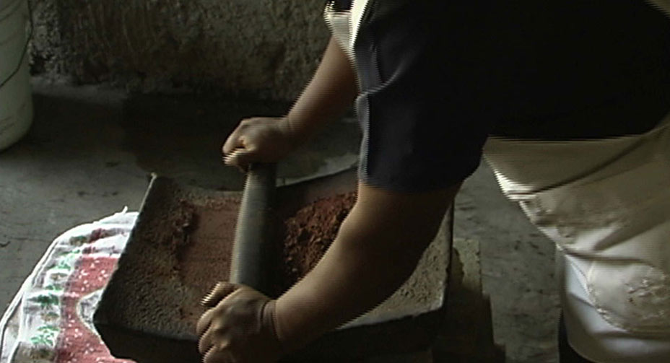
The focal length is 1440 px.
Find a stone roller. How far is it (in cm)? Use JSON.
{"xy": [255, 229], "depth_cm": 221.9}
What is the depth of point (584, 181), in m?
2.054
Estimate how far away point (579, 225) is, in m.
2.092
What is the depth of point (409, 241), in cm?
191.3
